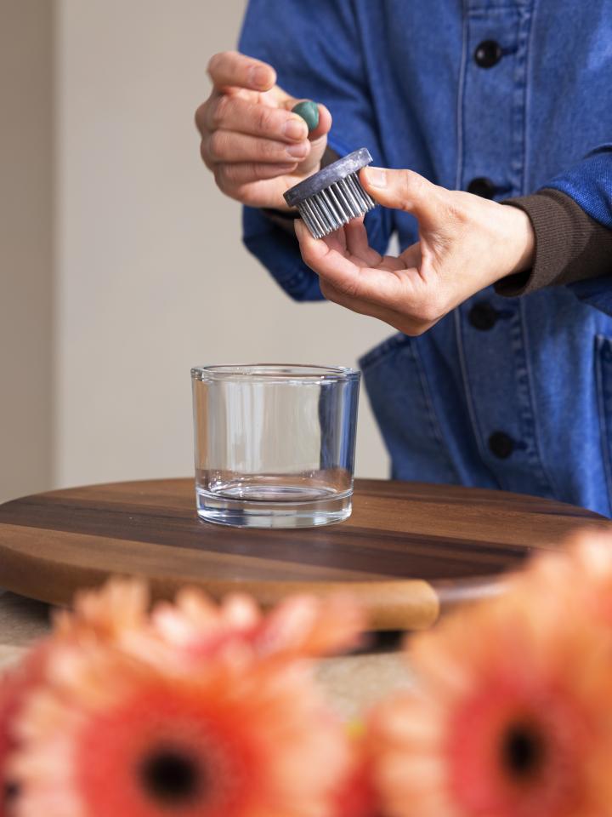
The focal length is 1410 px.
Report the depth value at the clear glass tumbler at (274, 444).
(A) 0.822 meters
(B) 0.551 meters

A

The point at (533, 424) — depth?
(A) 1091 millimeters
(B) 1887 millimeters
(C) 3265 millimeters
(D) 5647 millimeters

A

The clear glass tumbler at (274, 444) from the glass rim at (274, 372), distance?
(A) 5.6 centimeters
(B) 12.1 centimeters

A

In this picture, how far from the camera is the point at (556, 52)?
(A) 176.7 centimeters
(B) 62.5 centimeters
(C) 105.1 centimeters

C

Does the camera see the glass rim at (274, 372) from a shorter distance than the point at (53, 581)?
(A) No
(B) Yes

A

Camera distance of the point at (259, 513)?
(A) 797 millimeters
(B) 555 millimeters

A

